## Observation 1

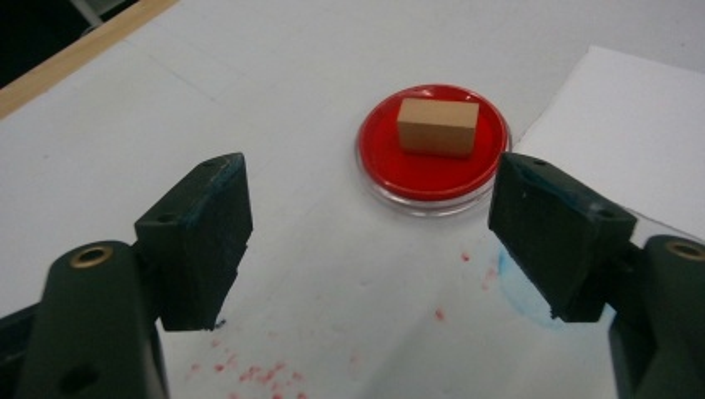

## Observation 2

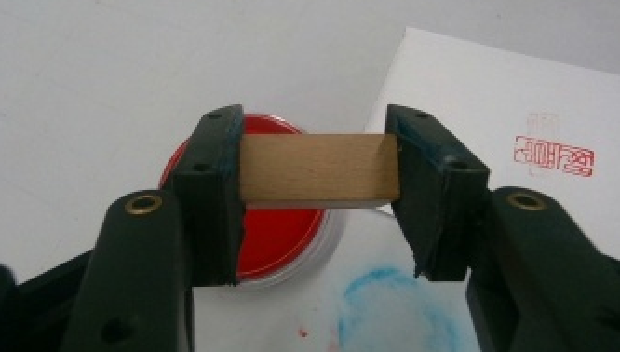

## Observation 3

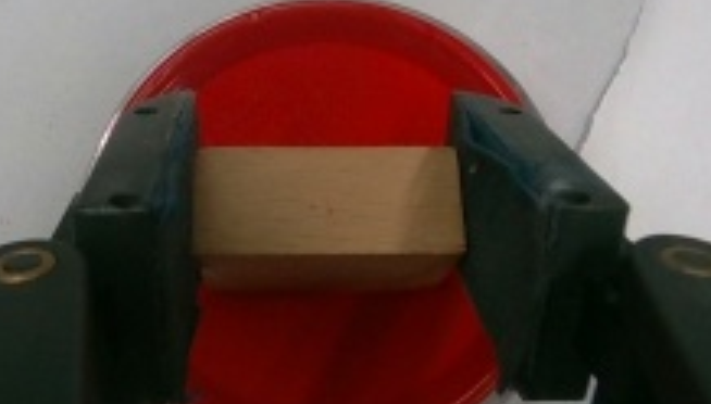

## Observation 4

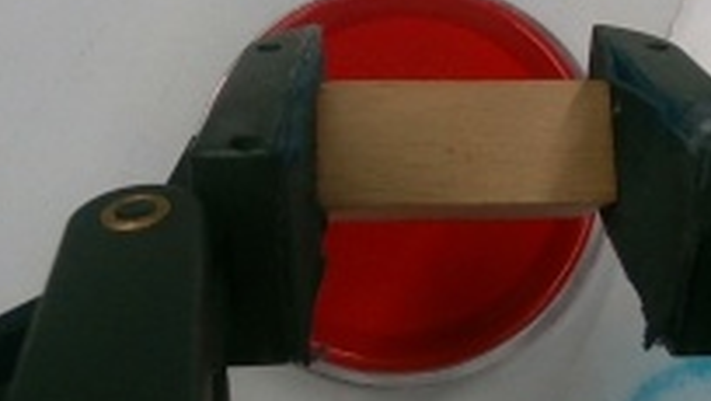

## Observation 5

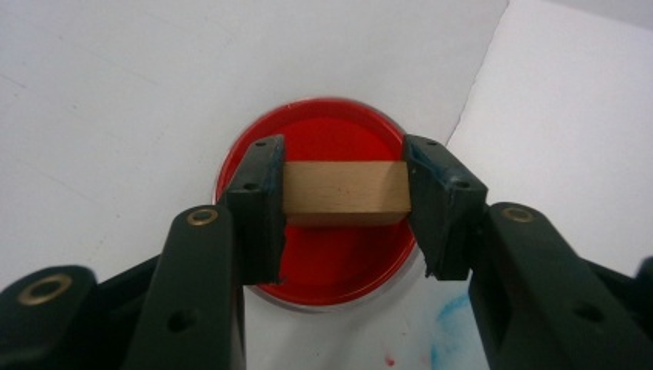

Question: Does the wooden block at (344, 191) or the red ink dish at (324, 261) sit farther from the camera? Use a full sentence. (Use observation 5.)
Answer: Depth comparison of the wooden block at (344, 191) and the red ink dish at (324, 261): the farther is the red ink dish.

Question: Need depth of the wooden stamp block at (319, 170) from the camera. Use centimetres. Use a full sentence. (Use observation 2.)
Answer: The range from the camera to the wooden stamp block at (319, 170) is 10.0 cm.

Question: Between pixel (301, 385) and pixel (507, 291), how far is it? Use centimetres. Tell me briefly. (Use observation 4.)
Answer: The distance separating pixel (507, 291) and pixel (301, 385) is roughly 4.4 cm.

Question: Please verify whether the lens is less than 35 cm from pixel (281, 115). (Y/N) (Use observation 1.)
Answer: Y

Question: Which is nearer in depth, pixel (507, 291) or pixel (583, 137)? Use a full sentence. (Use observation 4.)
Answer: Pixel (507, 291) and pixel (583, 137) differ in depth, and the closer of them is pixel (583, 137).

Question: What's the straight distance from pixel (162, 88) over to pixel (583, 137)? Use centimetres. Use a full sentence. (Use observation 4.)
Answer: Measured in 3D, the distance from pixel (162, 88) to pixel (583, 137) is 10.2 cm.

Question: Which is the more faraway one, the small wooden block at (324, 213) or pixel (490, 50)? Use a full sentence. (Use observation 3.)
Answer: Looking at the small wooden block at (324, 213) and pixel (490, 50), the one further back is pixel (490, 50).

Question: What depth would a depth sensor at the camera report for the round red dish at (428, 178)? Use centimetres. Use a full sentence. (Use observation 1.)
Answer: The camera sees the round red dish at (428, 178) at a depth of 17.5 cm.

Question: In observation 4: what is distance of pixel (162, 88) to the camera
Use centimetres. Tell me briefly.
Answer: Pixel (162, 88) lies at roughly 16.8 cm from the camera.

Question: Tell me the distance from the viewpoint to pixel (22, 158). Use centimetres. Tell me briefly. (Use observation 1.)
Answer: The z-distance from the camera to pixel (22, 158) is 26.7 cm.

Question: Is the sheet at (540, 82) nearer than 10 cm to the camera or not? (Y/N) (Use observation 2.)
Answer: N

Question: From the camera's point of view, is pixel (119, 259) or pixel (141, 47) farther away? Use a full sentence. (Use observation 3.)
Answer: Of pixel (141, 47) and pixel (119, 259), the one farther from the camera is pixel (141, 47).

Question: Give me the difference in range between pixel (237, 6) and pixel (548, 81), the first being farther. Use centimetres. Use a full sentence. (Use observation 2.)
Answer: From the viewpoint, pixel (237, 6) is farther than pixel (548, 81) by approximately 3.8 cm.

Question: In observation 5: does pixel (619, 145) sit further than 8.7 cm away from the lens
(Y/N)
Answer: Y

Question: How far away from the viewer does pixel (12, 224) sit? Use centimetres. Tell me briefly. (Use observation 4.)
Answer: In camera coordinates, pixel (12, 224) has a depth of 16.5 cm.

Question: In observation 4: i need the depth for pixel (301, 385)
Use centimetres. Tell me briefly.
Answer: The camera sees pixel (301, 385) at a depth of 14.8 cm.

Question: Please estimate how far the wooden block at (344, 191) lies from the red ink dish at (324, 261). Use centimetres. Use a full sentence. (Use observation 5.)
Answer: The wooden block at (344, 191) and the red ink dish at (324, 261) sit about 3.3 cm from each other.

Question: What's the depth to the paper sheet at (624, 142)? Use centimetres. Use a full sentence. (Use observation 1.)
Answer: Looking through the camera, the paper sheet at (624, 142) is about 18.1 cm away.

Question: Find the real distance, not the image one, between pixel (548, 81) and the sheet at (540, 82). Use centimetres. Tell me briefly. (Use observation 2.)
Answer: Pixel (548, 81) and the sheet at (540, 82) are 0.4 cm apart.

